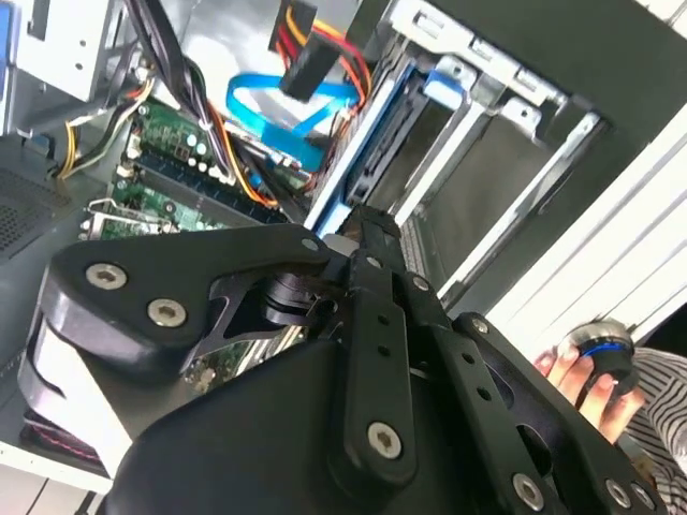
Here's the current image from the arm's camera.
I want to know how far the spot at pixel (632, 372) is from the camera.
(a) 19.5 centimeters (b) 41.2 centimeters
b
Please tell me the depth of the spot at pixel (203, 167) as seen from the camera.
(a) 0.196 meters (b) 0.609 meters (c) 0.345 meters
c
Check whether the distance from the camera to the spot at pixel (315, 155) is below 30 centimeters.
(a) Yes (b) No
a
